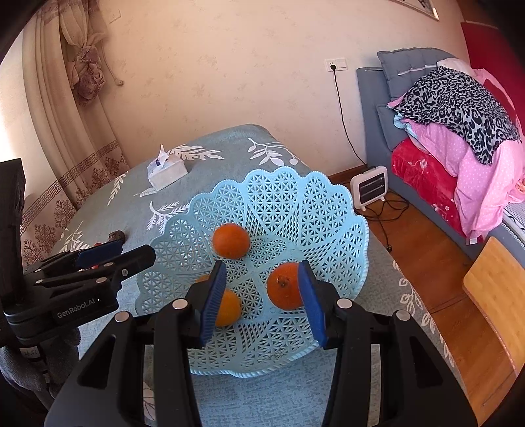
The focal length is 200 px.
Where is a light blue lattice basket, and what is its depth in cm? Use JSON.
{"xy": [292, 217], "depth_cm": 22.2}
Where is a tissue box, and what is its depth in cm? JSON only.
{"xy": [166, 174], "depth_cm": 43.5}
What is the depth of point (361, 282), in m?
0.098
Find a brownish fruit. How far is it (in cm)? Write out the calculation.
Pixel: (230, 240)
Opposite edges: (212, 241), (249, 241)
Size in pixels = 249 - 212 = 37 px
Physical size ≈ 4.0 cm
Depth = focal length · physical size / size in pixels = 200 · 4.0 / 37 = 21.6 cm
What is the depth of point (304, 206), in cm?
21.0
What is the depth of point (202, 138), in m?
0.594
